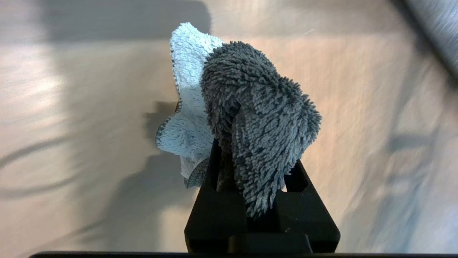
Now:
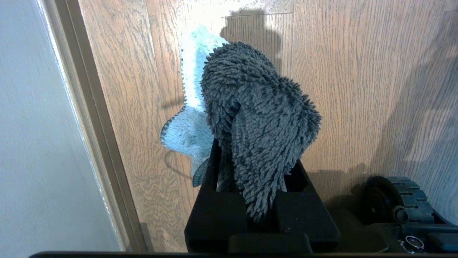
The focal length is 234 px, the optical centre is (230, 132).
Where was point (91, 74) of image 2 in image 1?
out of view
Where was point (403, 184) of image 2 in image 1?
out of view
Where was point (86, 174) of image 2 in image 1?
out of view
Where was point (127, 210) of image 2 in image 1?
out of view
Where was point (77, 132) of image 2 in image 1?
out of view
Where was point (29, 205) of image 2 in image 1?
out of view
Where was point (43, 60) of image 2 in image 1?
out of view
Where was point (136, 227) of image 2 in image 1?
out of view
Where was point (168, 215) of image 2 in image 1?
out of view
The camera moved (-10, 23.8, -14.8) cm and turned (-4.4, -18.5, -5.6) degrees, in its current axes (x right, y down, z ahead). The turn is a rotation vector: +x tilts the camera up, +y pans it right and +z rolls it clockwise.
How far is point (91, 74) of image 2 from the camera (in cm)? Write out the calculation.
In image 1: out of view, so can't triangulate
Depth ≈ 47.1 cm
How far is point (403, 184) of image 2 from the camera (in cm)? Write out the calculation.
In image 1: out of view, so can't triangulate
Depth ≈ 47.9 cm
